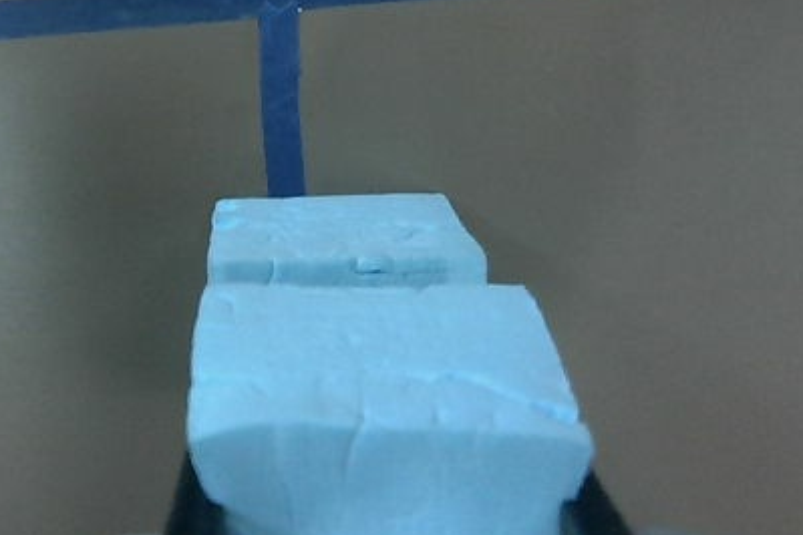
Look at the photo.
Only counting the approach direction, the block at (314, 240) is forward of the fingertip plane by 2.1 in.
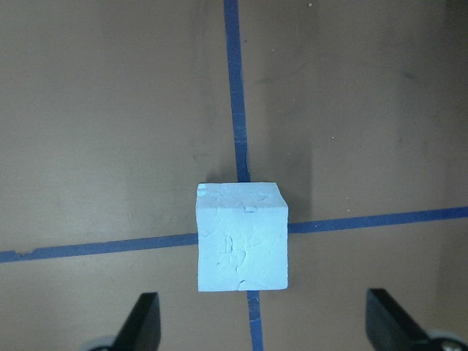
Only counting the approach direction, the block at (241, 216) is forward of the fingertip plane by 2.3 in.
